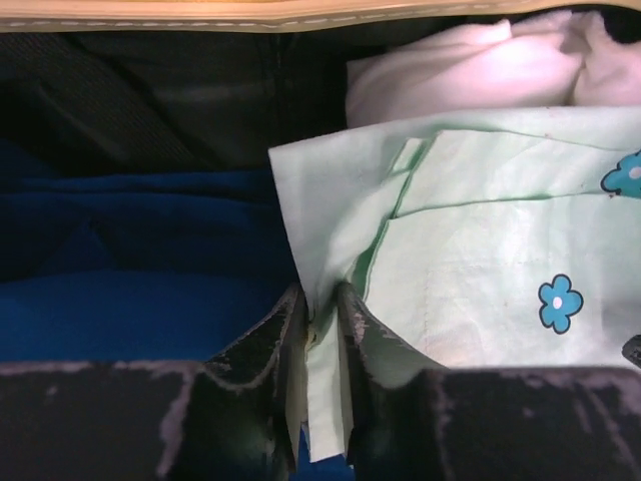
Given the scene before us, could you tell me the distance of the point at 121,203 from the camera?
171 mm

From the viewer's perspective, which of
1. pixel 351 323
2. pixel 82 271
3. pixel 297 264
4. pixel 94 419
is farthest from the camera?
pixel 82 271

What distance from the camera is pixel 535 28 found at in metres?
0.154

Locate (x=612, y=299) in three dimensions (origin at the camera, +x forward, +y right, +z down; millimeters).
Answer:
(175, 129, 27)

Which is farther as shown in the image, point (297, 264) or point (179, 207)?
point (179, 207)

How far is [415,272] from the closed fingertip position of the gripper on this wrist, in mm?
37

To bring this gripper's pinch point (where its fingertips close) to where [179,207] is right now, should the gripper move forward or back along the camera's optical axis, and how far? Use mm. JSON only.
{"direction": "forward", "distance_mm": 28}

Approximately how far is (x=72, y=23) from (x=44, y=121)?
0.075 m

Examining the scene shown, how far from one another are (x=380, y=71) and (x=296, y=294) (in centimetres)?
9.9

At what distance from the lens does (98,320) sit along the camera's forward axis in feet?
0.477

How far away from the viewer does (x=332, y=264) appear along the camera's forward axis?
13.5 centimetres

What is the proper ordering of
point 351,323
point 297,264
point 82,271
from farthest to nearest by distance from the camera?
point 82,271 → point 297,264 → point 351,323

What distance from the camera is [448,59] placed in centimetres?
14.9

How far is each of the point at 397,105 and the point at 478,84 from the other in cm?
3.1

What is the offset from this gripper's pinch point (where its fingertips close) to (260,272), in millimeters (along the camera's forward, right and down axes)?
(41, -29, -4)

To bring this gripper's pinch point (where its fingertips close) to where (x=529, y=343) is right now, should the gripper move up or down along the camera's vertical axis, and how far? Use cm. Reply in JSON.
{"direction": "down", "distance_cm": 2.6}

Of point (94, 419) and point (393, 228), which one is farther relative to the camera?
point (393, 228)

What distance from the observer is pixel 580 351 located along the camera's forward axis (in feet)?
0.583

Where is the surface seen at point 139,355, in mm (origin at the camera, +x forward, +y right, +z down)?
(141, -68, 42)

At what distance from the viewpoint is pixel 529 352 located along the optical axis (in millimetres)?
171

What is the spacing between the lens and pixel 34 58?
143 mm

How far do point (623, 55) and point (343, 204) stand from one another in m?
0.128

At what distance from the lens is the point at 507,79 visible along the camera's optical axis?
14.9 cm

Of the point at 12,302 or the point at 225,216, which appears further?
the point at 225,216

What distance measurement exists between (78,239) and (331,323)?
118 millimetres

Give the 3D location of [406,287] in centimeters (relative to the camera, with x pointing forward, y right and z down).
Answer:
(15.0, 3.0, 1.8)

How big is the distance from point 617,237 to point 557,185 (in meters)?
0.041
